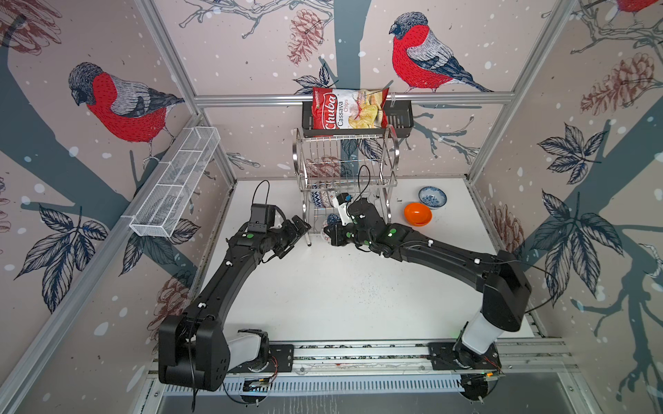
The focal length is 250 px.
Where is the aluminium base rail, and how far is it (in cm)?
(319, 368), 72.9 cm
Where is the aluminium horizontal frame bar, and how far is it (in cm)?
(393, 97), 93.7 cm
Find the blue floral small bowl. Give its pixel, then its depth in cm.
(433, 197), 114.5 cm
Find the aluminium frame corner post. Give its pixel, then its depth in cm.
(165, 40), 79.5 cm
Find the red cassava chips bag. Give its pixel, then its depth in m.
(332, 109), 0.908 m
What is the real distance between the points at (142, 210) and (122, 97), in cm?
31.2
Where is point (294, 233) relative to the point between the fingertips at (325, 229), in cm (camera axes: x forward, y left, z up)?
-6.1, 8.7, -0.6
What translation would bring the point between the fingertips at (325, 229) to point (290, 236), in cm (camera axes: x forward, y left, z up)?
-5.7, 9.8, -1.4
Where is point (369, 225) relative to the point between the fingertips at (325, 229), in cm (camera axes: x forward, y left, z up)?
-18.4, -12.0, 3.1
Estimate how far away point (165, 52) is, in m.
0.82
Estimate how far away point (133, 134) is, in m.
0.71
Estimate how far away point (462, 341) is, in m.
0.64
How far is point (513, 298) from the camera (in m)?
0.45
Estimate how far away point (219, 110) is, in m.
1.02
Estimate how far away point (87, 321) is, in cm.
59.7
